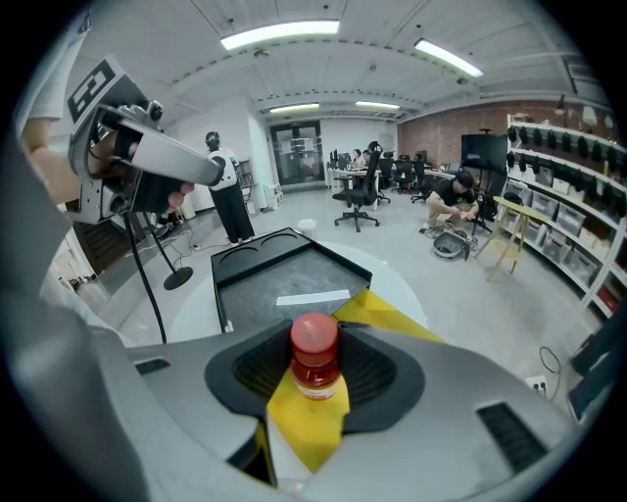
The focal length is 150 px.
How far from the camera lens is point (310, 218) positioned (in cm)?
271.5

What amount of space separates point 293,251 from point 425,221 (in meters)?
2.738

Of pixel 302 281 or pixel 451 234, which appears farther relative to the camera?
pixel 451 234

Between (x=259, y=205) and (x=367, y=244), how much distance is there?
2.861 metres

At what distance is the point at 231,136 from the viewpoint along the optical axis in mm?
2617

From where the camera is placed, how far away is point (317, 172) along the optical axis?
495.9cm

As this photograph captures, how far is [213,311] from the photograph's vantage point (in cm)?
25.3

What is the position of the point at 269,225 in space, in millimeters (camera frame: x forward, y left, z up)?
(2623, 805, 377)

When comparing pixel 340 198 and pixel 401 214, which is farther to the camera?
pixel 401 214

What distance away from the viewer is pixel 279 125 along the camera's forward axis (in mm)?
4073

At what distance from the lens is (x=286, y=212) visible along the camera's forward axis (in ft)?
10.758

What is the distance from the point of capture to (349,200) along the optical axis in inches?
75.42

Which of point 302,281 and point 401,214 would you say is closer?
point 302,281

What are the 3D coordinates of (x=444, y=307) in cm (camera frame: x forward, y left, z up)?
(84.0, -97.4, -45.5)

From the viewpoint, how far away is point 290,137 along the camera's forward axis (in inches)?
168.63

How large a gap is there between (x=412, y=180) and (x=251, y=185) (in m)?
4.616

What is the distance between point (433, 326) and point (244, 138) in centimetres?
422.4

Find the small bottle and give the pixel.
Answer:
(315, 356)
